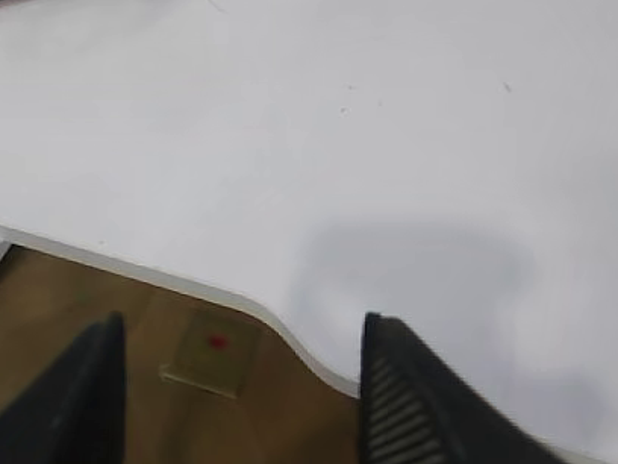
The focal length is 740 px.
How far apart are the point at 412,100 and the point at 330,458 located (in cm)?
79.9

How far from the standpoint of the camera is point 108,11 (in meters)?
0.484

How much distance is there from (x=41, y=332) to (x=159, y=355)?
0.207 metres

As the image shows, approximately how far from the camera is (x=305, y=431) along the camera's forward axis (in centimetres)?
114.3

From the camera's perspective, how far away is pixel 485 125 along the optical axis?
0.422 m

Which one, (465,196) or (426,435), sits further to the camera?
(465,196)

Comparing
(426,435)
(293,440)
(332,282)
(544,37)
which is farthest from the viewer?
(293,440)

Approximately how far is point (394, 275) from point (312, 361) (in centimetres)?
5.9

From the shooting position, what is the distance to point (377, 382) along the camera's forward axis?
0.108m

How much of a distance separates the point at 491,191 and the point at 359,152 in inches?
2.83

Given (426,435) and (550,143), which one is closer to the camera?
(426,435)

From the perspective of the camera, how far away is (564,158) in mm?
407

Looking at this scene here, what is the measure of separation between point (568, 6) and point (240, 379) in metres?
0.850

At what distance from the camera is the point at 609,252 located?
37.4 cm

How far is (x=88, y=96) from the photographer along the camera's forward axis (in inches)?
17.26

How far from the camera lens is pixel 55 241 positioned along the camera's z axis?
0.382 m

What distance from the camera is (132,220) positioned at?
0.386 metres

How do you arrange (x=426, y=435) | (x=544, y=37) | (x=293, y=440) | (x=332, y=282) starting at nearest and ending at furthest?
(x=426, y=435)
(x=332, y=282)
(x=544, y=37)
(x=293, y=440)

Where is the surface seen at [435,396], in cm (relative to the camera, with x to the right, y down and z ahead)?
(1.5, 2.0, 9.4)

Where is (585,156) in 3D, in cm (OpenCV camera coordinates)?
(14.5, -4.0, 40.7)

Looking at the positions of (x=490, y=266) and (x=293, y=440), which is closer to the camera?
(x=490, y=266)

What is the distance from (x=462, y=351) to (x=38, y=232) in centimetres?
22.1

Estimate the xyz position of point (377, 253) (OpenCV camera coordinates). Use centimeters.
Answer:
(3.4, 1.1, 37.5)
